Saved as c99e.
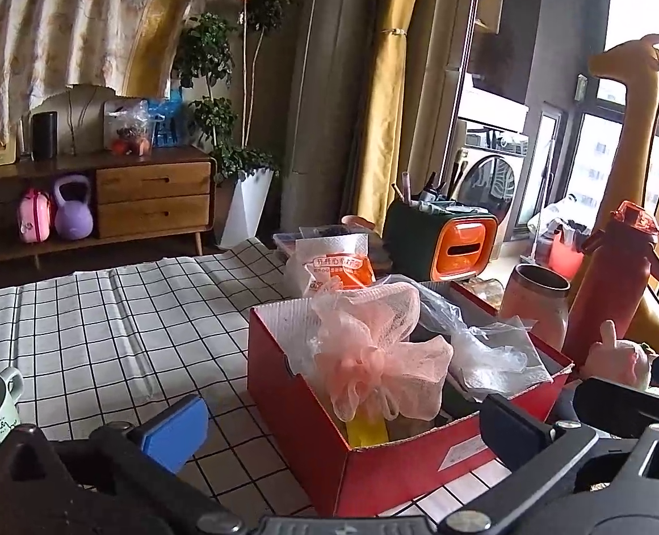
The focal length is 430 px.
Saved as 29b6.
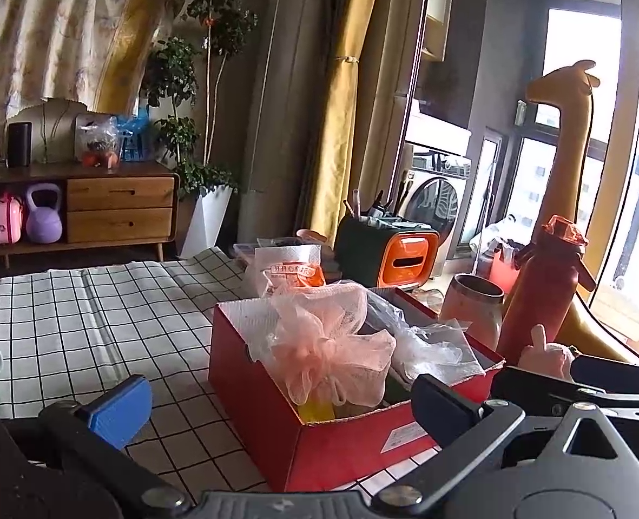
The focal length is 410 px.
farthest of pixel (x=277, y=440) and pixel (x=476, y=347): Pixel (x=476, y=347)
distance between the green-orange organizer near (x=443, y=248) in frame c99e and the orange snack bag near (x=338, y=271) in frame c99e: 0.207 m
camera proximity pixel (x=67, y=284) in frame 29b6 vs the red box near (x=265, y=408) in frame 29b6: The red box near (x=265, y=408) in frame 29b6
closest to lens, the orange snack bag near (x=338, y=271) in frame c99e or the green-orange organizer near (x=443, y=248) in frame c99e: The orange snack bag
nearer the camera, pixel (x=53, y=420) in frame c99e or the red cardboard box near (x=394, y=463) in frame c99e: The red cardboard box near (x=394, y=463) in frame c99e
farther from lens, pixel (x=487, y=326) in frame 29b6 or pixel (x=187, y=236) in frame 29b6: Pixel (x=187, y=236) in frame 29b6
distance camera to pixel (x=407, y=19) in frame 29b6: 1.655 m
